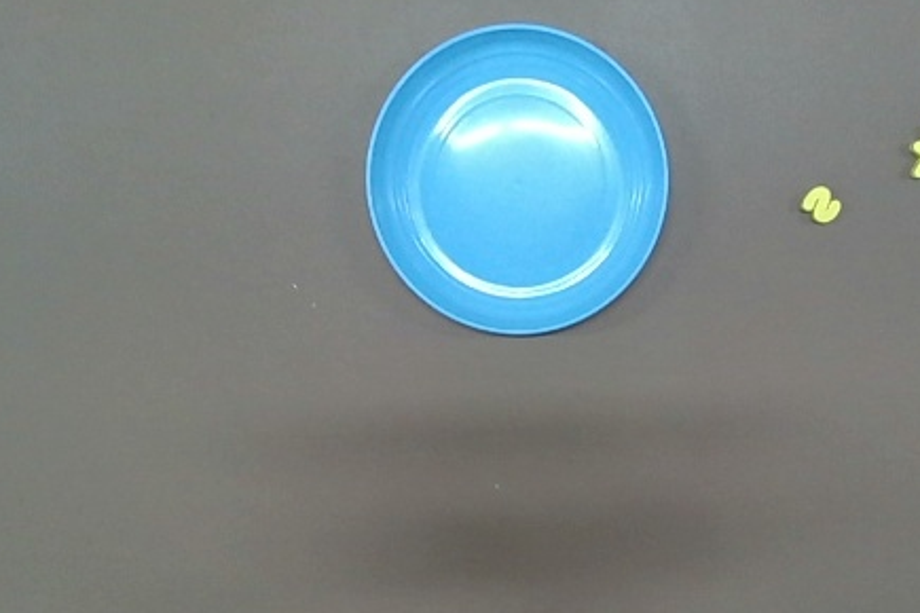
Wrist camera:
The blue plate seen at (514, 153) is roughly 20 cm across.
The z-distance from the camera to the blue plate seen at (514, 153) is 55 cm.
